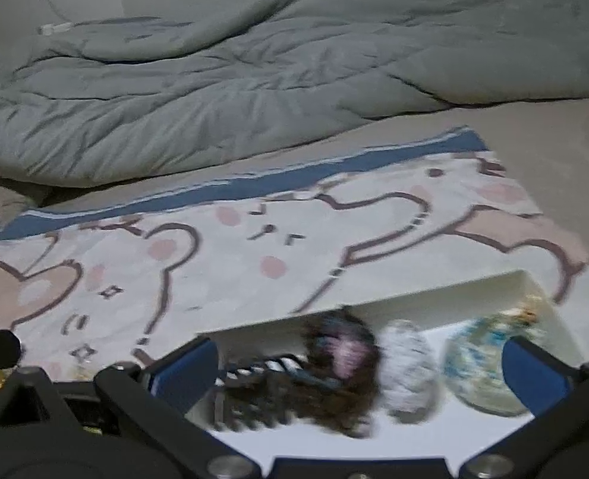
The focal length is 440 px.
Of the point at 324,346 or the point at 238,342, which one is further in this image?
the point at 238,342

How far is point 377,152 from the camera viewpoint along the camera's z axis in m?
0.69

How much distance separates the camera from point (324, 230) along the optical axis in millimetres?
556

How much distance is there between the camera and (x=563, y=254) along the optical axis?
387mm

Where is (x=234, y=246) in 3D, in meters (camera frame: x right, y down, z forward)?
(-0.077, 0.009, 0.566)

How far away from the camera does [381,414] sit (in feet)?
1.10

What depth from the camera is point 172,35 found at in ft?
3.30

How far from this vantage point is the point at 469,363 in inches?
12.50

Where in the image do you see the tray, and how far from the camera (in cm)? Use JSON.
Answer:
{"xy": [444, 294], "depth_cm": 37.7}

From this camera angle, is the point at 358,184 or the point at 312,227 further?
the point at 358,184

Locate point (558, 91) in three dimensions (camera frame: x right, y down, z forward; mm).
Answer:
(525, -303, 744)

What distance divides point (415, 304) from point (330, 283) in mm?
119

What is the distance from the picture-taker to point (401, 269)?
46.6 centimetres

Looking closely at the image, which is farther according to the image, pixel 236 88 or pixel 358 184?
pixel 236 88

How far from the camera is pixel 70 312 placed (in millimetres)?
521

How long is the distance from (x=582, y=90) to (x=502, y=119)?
0.749ft

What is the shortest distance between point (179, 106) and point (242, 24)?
353 millimetres

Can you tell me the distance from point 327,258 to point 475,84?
50.5 centimetres
